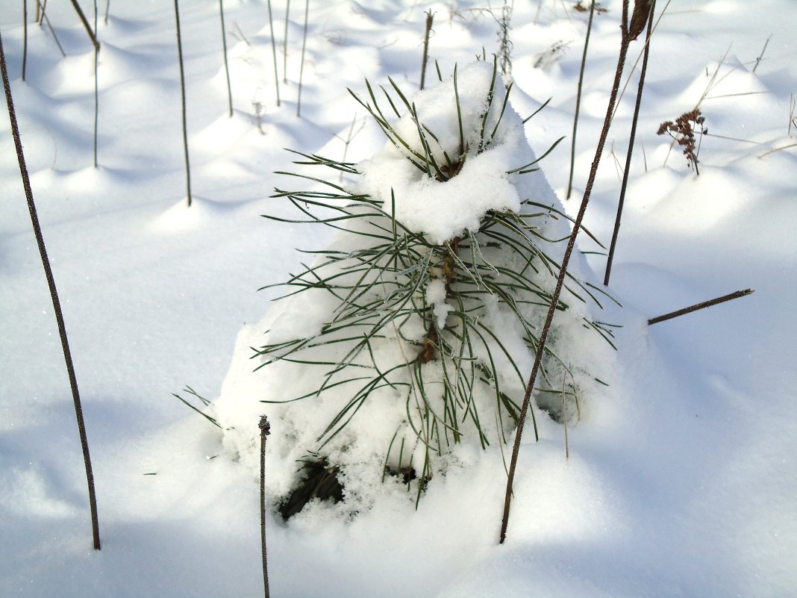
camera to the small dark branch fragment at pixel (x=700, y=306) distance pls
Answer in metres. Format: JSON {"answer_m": 0.570}
